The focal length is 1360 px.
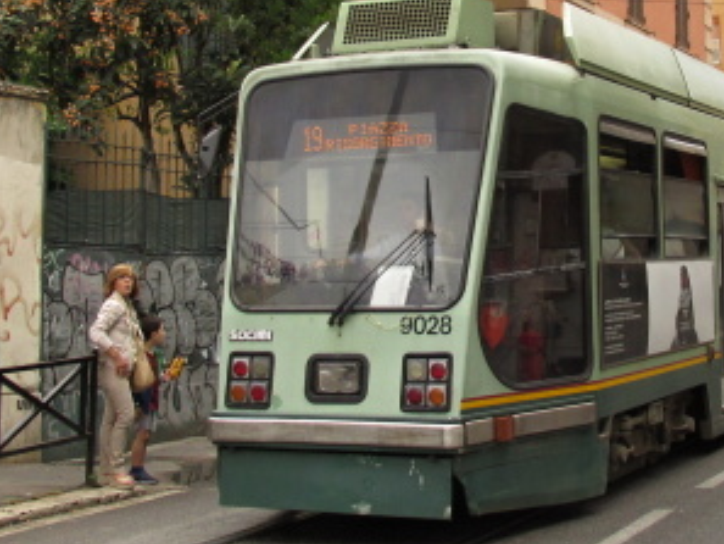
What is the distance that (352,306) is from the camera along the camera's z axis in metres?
7.75

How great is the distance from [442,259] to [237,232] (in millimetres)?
1439

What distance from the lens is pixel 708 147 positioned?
10815 millimetres

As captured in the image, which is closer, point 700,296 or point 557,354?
point 557,354

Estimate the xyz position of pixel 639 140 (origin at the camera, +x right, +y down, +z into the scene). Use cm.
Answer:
(194, -92, 930)

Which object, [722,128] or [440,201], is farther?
[722,128]

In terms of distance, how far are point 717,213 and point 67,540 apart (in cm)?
564

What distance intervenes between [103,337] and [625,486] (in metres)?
4.00

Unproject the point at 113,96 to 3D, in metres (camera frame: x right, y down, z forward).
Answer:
(-2.70, -1.93, 15.06)

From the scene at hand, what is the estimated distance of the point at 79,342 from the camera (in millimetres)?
13162

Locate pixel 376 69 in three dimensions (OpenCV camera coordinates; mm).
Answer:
(89, -1209, 8071)

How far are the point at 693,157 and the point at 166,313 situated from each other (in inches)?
234

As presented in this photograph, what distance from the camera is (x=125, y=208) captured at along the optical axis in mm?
13581

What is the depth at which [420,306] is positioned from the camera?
7596 millimetres

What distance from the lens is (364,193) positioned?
7.89m

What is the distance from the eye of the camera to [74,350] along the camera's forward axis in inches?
519

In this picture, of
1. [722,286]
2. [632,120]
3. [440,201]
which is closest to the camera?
[440,201]

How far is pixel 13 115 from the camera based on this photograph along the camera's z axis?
12.4 meters

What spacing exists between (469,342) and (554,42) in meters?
2.32

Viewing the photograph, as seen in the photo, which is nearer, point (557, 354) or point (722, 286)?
point (557, 354)

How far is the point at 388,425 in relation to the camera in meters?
7.53

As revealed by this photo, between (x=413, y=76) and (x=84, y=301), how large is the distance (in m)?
6.14

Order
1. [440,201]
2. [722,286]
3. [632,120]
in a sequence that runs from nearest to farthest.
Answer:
[440,201] → [632,120] → [722,286]
